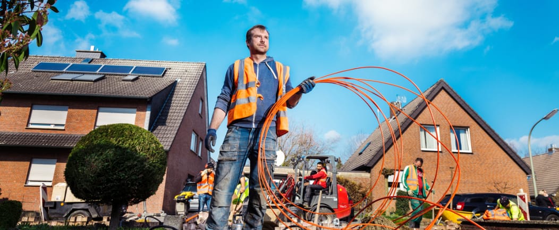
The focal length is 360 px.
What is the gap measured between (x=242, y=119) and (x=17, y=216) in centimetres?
718

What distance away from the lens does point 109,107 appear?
58.2ft

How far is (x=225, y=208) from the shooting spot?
3.08 metres

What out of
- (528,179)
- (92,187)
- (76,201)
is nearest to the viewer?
(92,187)

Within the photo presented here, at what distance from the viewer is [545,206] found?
15320 mm

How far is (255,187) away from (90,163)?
600cm

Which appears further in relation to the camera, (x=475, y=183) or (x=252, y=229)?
(x=475, y=183)

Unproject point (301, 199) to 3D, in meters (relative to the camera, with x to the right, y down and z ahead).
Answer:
(0.59, 2.27, 9.63)

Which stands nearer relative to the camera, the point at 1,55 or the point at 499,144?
the point at 1,55

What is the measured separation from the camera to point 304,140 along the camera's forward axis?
36750 mm

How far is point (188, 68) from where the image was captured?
23359mm

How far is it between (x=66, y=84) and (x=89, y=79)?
113 centimetres

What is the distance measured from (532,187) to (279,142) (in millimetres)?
23215

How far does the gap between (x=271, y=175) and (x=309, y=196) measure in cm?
660

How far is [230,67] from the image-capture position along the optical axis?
3631 millimetres

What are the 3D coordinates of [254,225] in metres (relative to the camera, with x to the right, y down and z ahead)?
(-0.22, 0.95, 3.09)

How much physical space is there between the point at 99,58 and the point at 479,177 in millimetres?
24921

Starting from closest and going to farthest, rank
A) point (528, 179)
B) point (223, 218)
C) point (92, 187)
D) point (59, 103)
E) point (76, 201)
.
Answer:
point (223, 218) → point (92, 187) → point (76, 201) → point (59, 103) → point (528, 179)

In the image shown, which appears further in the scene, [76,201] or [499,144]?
[499,144]

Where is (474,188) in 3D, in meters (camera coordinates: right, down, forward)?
(10.66, 4.02, 19.61)

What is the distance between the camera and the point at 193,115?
2192 cm

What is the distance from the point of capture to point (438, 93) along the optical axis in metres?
21.5

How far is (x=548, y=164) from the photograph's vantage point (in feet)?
112
